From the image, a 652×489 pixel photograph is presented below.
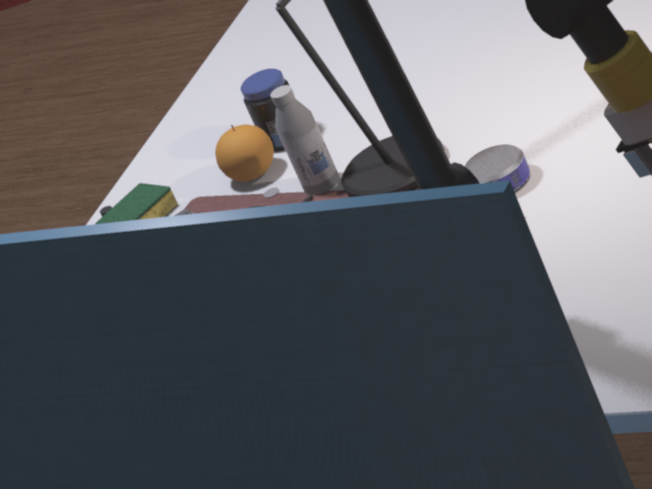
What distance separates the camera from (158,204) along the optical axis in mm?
3955

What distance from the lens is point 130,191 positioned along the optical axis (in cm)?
399.8

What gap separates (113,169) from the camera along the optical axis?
6.084 m

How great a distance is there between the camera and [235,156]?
3915mm

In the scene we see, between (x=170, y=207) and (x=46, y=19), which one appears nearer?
(x=170, y=207)

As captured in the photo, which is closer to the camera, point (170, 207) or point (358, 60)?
point (358, 60)

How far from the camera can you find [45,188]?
241.44 inches

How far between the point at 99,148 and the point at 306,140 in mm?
2429

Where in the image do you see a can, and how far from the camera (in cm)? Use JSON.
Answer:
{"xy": [500, 165], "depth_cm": 366.0}

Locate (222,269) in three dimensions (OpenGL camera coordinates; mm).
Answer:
(-111, -27, -3037)

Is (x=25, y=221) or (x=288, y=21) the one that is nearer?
(x=288, y=21)

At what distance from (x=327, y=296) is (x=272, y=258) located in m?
0.070

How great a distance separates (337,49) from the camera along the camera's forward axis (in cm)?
420.5

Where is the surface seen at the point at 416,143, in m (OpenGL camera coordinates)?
(0.106, 0.117, -3.301)

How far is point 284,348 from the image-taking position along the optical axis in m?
3.075

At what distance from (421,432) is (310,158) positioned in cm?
82.6

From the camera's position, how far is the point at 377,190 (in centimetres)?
376.5

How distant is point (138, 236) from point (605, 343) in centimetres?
59.3
